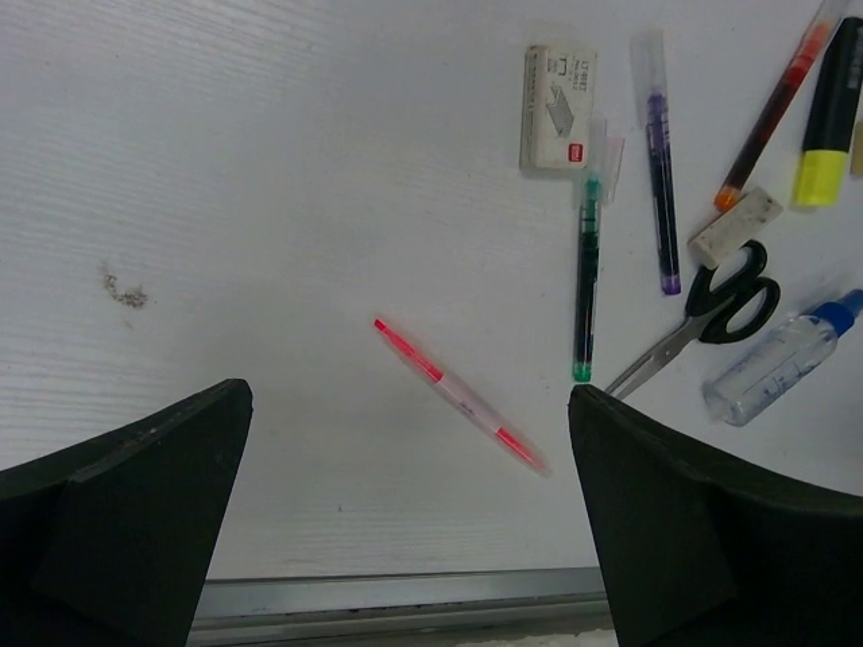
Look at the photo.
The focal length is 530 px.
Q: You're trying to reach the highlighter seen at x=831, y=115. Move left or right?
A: Right.
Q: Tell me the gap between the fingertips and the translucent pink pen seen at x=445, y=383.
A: 5.1 in.
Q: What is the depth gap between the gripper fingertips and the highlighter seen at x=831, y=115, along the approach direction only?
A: 8.3 in.
